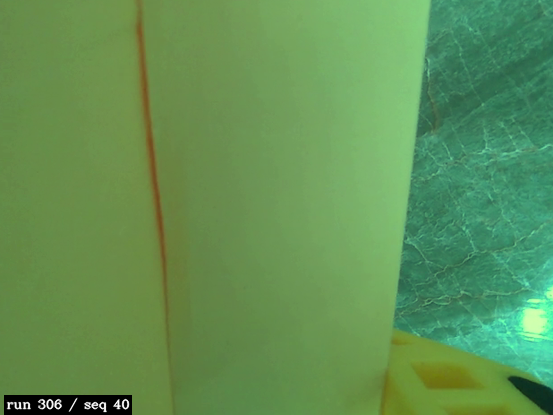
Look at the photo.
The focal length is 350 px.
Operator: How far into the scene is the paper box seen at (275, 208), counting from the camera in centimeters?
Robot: 5.5
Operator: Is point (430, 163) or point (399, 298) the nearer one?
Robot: point (430, 163)
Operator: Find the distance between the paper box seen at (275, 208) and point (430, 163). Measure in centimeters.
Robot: 12.0
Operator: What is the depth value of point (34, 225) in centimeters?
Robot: 4.7
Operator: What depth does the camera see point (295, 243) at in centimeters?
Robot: 5.7
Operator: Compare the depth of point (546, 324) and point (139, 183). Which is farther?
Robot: point (546, 324)
